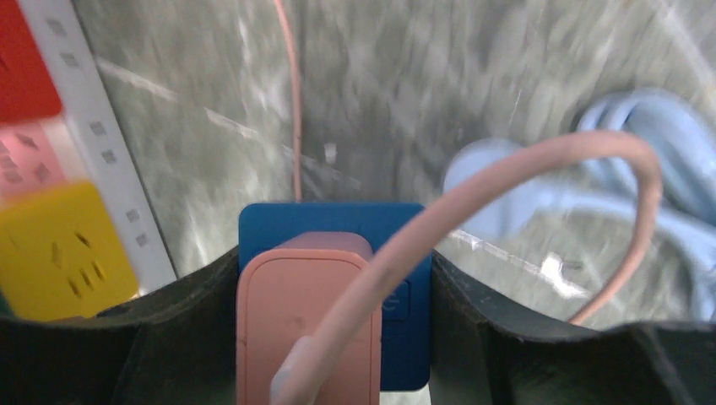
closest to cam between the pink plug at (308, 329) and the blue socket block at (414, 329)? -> The pink plug is the nearer one.
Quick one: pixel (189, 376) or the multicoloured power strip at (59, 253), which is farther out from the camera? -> The more distant is the multicoloured power strip at (59, 253).
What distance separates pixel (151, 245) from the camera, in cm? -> That's 18.6 cm.
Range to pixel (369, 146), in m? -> Roughly 0.173 m.
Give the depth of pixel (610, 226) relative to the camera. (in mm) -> It's roughly 176 mm from the lens.
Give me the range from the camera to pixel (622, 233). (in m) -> It's 0.177 m away.
